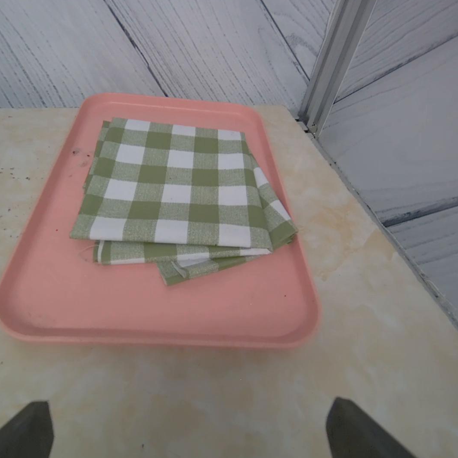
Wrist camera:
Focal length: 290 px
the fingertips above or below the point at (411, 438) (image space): above
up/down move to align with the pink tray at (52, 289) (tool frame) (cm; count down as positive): 3.0
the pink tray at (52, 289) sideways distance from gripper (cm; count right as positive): -9.9
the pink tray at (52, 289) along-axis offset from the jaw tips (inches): 4.1
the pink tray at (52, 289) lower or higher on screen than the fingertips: higher
